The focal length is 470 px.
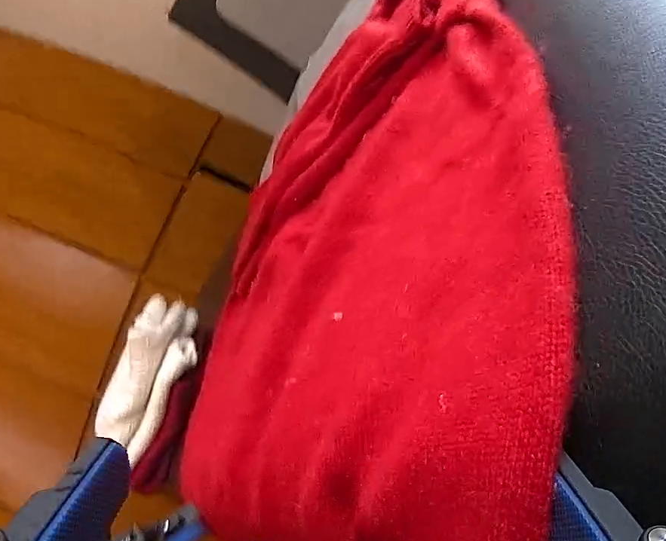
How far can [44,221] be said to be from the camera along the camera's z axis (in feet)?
3.885

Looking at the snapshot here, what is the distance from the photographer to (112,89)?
149.5 cm

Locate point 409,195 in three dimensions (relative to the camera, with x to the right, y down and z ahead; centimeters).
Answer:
(3.8, -3.7, 22.8)

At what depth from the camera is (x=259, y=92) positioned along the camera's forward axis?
5.224 feet

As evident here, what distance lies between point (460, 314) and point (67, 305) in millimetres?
1243

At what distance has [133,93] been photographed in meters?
1.529

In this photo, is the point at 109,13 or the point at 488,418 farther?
the point at 109,13

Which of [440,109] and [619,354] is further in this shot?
[440,109]

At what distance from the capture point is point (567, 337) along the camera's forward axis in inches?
4.07

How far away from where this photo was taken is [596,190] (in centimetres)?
12.4

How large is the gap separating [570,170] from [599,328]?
2.31 inches

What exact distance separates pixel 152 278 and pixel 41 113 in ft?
2.462

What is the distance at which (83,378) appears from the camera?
3.509 ft

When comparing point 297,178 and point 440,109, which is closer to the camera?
point 440,109

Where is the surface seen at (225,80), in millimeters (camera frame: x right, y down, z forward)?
(-384, -697, 1572)

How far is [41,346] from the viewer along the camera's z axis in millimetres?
1044

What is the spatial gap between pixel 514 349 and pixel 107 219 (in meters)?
1.388

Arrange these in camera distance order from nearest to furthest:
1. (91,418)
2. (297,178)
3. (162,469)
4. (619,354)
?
1. (619,354)
2. (297,178)
3. (162,469)
4. (91,418)

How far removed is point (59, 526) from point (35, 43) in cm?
199.8

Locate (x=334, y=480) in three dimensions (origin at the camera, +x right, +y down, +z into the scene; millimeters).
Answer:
(1, 79, 164)

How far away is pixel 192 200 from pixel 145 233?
0.665 ft

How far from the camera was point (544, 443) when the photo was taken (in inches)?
3.63

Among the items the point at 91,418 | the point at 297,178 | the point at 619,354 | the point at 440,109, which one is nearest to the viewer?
the point at 619,354
